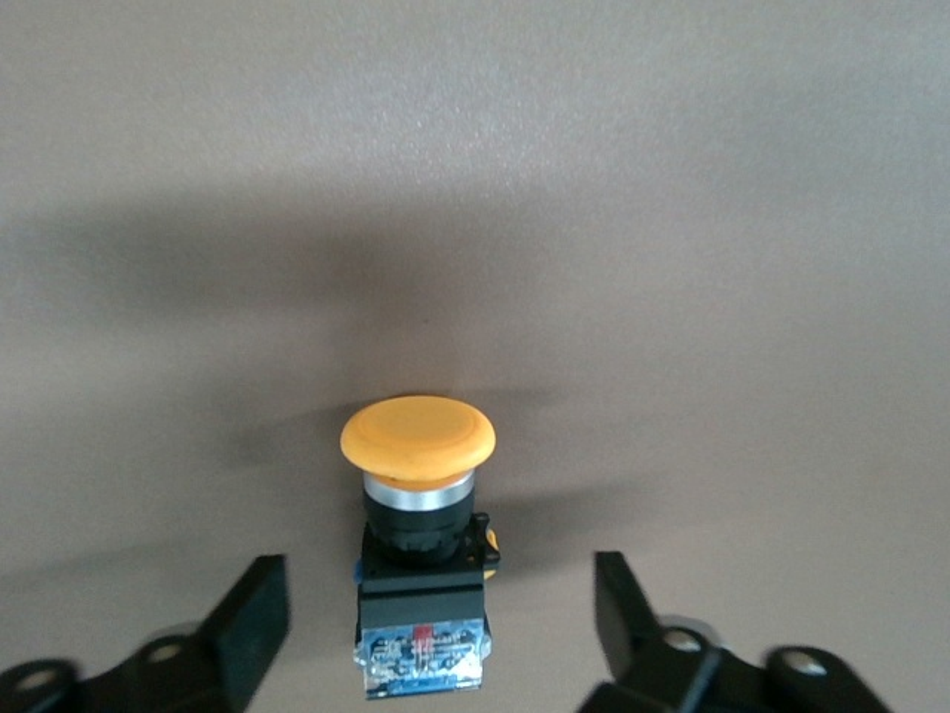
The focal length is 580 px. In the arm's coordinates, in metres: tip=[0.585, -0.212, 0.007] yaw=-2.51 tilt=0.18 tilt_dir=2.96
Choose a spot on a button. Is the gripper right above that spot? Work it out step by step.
Button: pixel (420, 557)
Spot straight below the gripper: (440, 568)
Error right in the picture ≈ -0.007 m
Error up in the picture ≈ 0.015 m
Picture right, in the arm's axes = (cos(yaw), sin(yaw)) = (cos(-2.51), sin(-2.51)) = (-0.807, -0.590)
Picture up, in the arm's axes = (-sin(yaw), cos(yaw)) = (0.590, -0.807)
Move = error right × picture right + error up × picture up = -0.007 × (-0.807, -0.590) + 0.015 × (0.590, -0.807) = (0.014, -0.008) m
Target = tip + move = (0.585, -0.212) + (0.014, -0.008) = (0.599, -0.220) m
Distance to move = √(0.014² + (-0.008)²) = 0.016 m
Lined up (within 0.02 m)? 0.016 < 0.02, so yes
